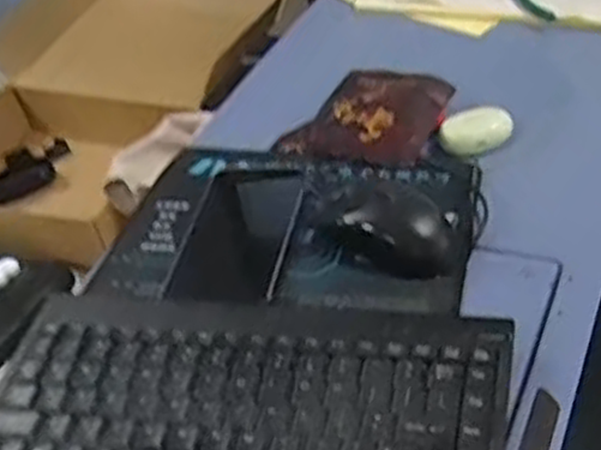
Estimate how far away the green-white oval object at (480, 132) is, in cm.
73.3
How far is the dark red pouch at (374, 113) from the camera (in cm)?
73.7
